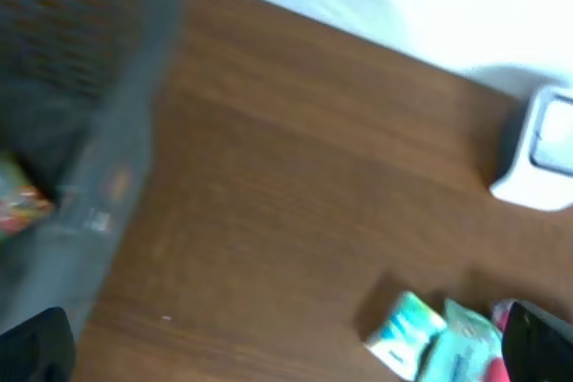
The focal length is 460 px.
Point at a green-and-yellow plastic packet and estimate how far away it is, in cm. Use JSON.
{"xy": [398, 343], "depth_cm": 46.0}
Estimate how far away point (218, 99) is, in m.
0.531
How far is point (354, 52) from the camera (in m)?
0.576
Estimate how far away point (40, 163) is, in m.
0.450
